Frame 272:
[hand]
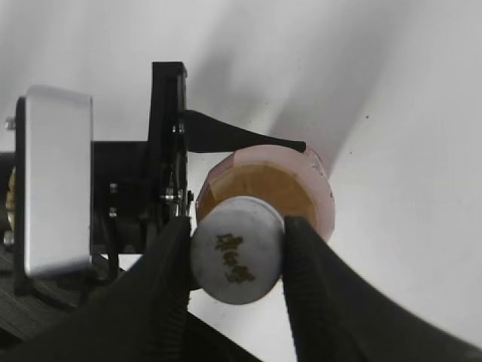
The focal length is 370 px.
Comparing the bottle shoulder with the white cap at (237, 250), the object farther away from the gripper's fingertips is the bottle shoulder.
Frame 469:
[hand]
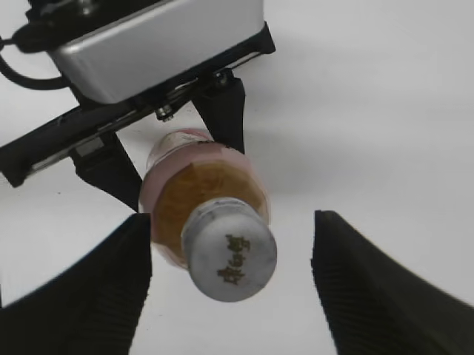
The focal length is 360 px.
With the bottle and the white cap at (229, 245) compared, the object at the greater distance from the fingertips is the bottle.
